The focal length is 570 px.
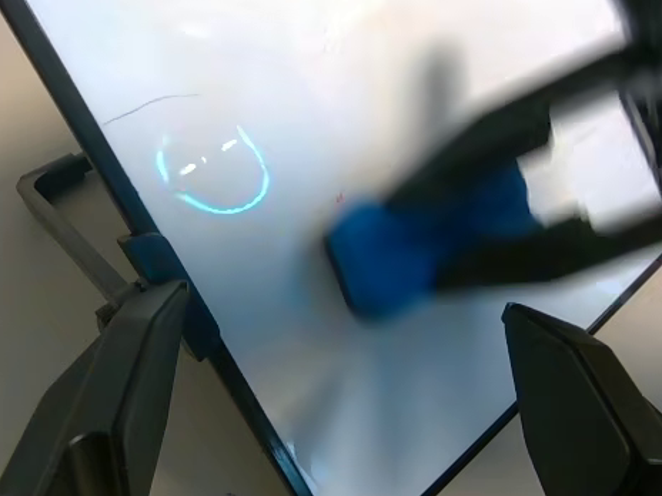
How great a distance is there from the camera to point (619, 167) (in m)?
0.252

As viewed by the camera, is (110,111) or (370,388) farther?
(370,388)

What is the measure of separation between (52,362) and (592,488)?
17.1 cm

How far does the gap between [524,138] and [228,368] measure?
101mm

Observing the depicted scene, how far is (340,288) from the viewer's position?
6.87 inches

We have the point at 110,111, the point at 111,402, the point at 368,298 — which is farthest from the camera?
the point at 368,298

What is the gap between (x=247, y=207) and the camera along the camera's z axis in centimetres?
15.2

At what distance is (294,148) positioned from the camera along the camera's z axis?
0.521 feet

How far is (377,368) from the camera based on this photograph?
0.186 meters

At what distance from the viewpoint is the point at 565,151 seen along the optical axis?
0.229 m

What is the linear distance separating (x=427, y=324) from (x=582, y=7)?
0.138 m

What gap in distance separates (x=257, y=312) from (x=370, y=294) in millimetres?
38

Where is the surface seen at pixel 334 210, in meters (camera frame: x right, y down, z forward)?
(0.001, -0.011, 0.170)

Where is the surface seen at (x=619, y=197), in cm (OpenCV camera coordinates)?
(12.6, -2.2, 25.4)

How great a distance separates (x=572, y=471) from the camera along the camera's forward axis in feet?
0.306

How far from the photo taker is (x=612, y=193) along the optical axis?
0.252 meters

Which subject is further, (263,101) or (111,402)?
(263,101)
